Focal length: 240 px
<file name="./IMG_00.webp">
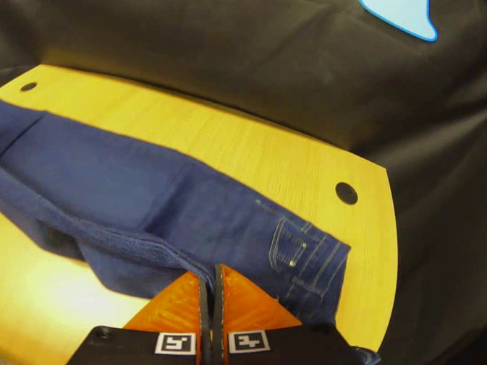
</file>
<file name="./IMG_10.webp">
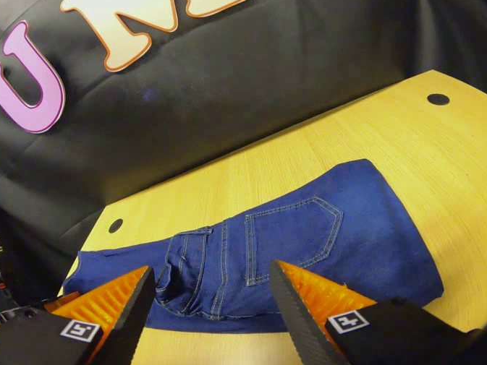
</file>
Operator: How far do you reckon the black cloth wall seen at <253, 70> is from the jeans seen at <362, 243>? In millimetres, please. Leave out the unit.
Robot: 385
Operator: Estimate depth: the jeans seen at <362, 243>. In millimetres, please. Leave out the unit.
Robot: 214
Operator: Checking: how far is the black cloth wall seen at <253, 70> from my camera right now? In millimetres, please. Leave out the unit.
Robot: 404
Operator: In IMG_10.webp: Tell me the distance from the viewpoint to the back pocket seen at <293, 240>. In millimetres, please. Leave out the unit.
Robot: 258
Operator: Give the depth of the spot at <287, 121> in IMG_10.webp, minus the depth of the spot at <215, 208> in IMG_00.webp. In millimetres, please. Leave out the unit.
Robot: 172
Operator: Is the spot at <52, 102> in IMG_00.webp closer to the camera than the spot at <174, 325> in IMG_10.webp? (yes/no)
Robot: no
